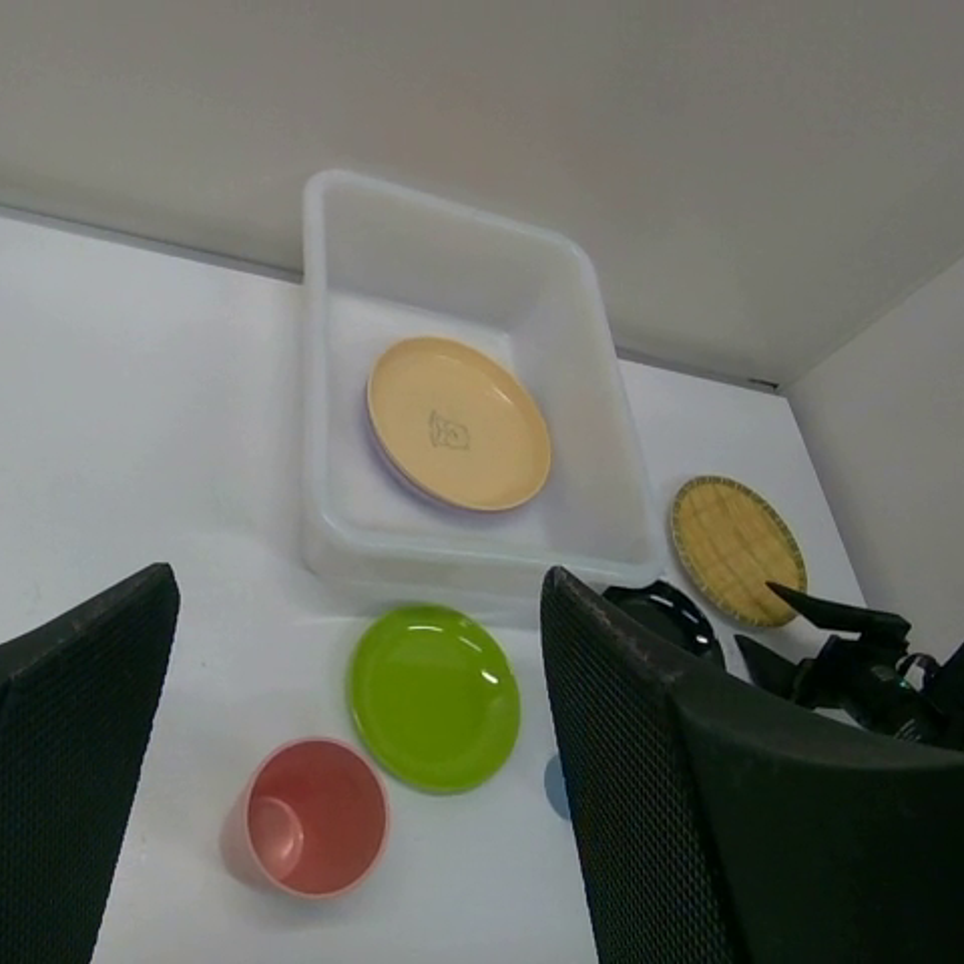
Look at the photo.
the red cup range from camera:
51.9 cm.
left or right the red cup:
Left.
